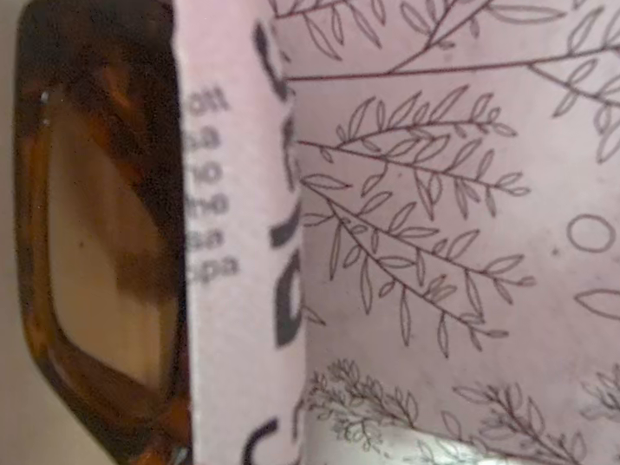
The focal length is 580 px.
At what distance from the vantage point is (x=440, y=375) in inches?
4.25

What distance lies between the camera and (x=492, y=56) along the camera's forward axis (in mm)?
88

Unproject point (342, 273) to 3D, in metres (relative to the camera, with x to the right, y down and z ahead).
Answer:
(0.007, 0.007, 0.112)

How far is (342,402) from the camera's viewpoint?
12.0 cm

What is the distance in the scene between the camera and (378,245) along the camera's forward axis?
10.7 centimetres

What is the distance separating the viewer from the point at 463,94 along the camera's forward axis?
0.092 metres

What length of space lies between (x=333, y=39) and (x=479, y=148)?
0.031m

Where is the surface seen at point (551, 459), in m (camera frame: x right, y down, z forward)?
(0.043, 0.037, 0.102)

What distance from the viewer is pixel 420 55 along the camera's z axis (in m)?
0.093

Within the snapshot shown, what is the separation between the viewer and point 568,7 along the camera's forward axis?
0.081 meters

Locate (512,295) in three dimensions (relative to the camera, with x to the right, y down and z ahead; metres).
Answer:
(0.035, 0.010, 0.097)

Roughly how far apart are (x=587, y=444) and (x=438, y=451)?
28 millimetres

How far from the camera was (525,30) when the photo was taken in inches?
3.34

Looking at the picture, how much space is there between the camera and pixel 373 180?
104 millimetres
